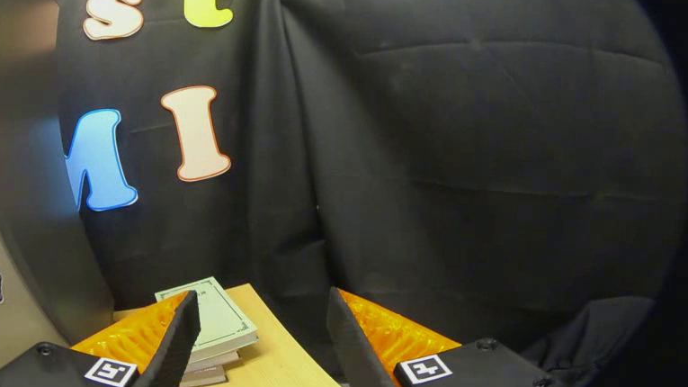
- how far away is pixel (264, 158) from the camera in this shot
Options: 83 centimetres | 56 centimetres
- 83 centimetres
- how far away is pixel (102, 220) from the camera in this shot
Options: 58 centimetres | 100 centimetres | 174 centimetres
- 58 centimetres
- how far away is pixel (110, 299) from the camera in this shot
Options: 6 centimetres | 24 centimetres | 12 centimetres | 48 centimetres
- 48 centimetres
- how far away is pixel (310, 213) from the camera in this shot
Options: 88 centimetres | 61 centimetres | 126 centimetres | 181 centimetres
- 88 centimetres
- how far away is pixel (116, 152) from the camera in this shot
Options: 118 centimetres | 169 centimetres | 83 centimetres | 58 centimetres
- 58 centimetres
- how far away is pixel (310, 40) from the camera in this shot
Options: 38 centimetres | 76 centimetres
- 76 centimetres
- Range to pixel (100, 72)?
Options: 50 centimetres | 98 centimetres
- 50 centimetres
